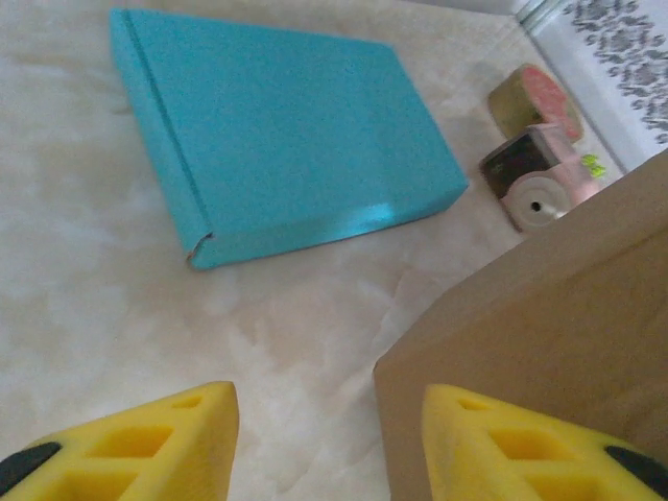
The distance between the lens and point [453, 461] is 0.073 m.
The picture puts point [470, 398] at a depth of 0.082 m.
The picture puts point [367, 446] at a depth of 0.202 m.
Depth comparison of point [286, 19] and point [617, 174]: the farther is point [617, 174].
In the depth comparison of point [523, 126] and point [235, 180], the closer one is point [235, 180].
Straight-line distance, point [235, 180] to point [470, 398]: 0.145 m.
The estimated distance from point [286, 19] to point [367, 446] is 0.302 m.
